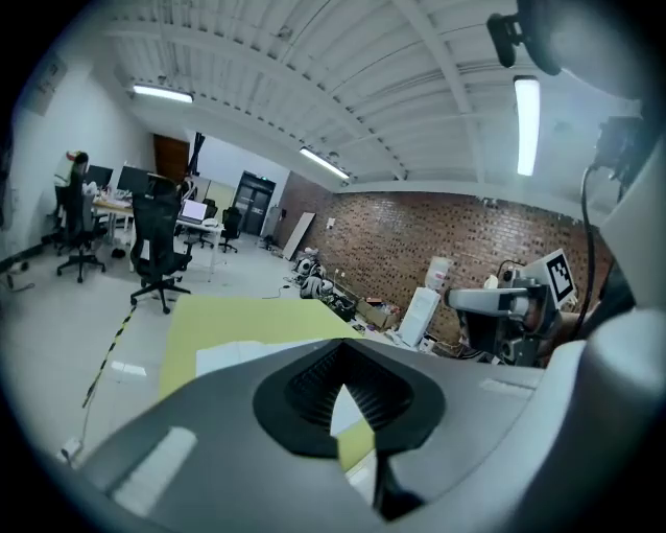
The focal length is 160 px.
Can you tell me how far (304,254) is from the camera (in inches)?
179.51

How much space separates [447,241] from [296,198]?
6102mm

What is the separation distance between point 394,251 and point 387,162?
1.648 metres

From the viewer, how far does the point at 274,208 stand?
5783mm

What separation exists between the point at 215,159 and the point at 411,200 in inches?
237.22

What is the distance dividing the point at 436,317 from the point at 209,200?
547.1 centimetres

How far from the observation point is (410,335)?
6.647 ft

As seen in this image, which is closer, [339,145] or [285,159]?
[339,145]

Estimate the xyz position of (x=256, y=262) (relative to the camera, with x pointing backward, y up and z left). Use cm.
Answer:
(-362.8, 8.4, 186.1)

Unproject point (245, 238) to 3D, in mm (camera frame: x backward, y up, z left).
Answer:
(-5639, 1059, 3372)

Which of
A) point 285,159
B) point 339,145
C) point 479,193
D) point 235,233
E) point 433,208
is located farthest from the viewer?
point 235,233

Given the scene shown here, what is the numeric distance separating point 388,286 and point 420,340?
1.066 metres

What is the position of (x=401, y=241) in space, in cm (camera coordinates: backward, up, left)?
(-270.7, 44.6, -124.2)

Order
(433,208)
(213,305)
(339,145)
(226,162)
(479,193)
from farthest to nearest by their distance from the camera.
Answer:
1. (226,162)
2. (339,145)
3. (433,208)
4. (479,193)
5. (213,305)

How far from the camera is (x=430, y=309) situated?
1934 mm

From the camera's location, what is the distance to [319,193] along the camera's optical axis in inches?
202.15

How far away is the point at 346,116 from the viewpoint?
1723 mm

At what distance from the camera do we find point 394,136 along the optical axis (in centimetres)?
193.3

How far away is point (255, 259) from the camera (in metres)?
3.849

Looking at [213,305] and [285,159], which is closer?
[213,305]

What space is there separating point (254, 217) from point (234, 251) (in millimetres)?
2275

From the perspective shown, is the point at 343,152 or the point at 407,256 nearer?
the point at 407,256

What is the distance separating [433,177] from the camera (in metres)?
2.335
